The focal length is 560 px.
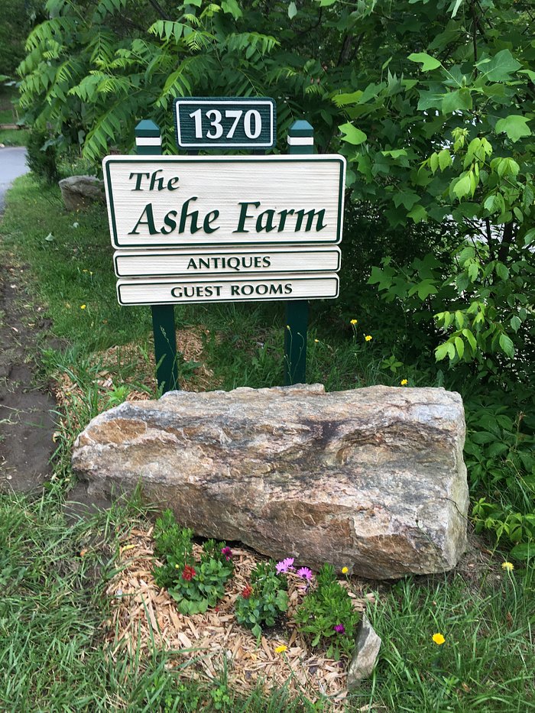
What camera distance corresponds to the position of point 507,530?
270 cm

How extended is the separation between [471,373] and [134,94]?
299 centimetres

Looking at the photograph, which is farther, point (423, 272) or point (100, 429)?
point (423, 272)

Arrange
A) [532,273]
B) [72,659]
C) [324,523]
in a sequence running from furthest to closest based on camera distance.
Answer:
[532,273], [324,523], [72,659]

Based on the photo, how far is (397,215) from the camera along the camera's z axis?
11.1 ft

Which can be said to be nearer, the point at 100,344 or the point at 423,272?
the point at 423,272

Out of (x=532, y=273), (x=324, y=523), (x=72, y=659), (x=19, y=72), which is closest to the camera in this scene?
(x=72, y=659)

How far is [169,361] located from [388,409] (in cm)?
144

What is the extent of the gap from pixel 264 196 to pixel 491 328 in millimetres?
1431

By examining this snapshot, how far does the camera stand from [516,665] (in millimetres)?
2201

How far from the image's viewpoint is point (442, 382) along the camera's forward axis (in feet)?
12.0

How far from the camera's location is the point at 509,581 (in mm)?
2623

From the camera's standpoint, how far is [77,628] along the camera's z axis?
7.34 feet

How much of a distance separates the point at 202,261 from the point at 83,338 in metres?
1.47

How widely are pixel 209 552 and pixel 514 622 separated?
137 centimetres

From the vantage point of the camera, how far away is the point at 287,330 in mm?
3523

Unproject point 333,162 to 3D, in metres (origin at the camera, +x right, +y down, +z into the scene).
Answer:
(0.37, -1.09, 3.13)

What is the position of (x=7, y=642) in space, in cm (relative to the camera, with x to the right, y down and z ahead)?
(-100, 110, 214)

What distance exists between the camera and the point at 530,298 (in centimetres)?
311

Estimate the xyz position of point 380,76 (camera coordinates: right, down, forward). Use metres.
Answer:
(0.69, -1.70, 3.36)

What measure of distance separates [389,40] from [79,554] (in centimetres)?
348

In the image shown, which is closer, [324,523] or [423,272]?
[324,523]

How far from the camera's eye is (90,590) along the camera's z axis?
2.37 m
